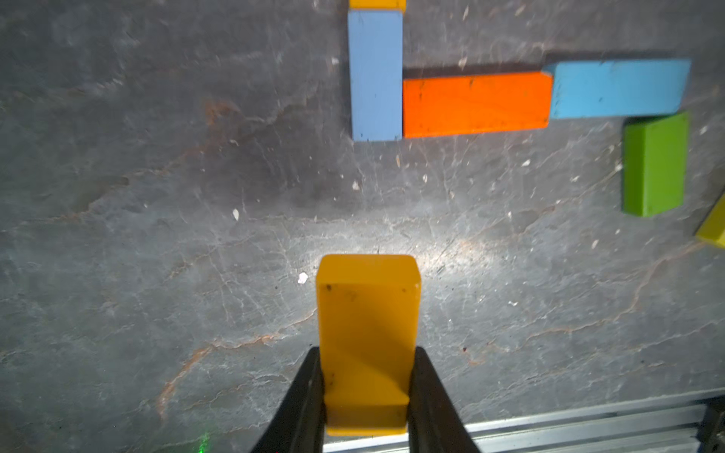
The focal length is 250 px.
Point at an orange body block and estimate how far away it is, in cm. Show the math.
Location: (474, 104)
Opposite edges: (403, 109), (550, 99)
Apparent span = sqrt((550 - 403)^2 + (109 - 99)^2) = 147 px
True span ≈ 8.9 cm
Depth = focal length * true span / apparent span = 250 * 8.9 / 147 = 15.1 cm
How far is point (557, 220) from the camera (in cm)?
18.7
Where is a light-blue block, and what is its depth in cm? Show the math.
Location: (374, 27)
Opposite edges: (350, 75), (401, 75)
Apparent span = 401 - 350 = 51 px
True span ≈ 2.8 cm
Depth = focal length * true span / apparent span = 250 * 2.8 / 51 = 13.7 cm
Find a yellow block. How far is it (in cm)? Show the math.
Location: (368, 287)
Opposite edges: (320, 345), (415, 345)
Apparent span = 415 - 320 = 95 px
True span ≈ 2.9 cm
Depth = focal length * true span / apparent span = 250 * 2.9 / 95 = 7.6 cm
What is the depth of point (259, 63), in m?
0.143
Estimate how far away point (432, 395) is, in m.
0.070
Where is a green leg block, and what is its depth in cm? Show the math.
Location: (655, 139)
Opposite edges: (655, 214), (656, 119)
Apparent span = sqrt((656 - 655)^2 + (214 - 119)^2) = 95 px
True span ≈ 6.1 cm
Depth = focal length * true span / apparent span = 250 * 6.1 / 95 = 16.1 cm
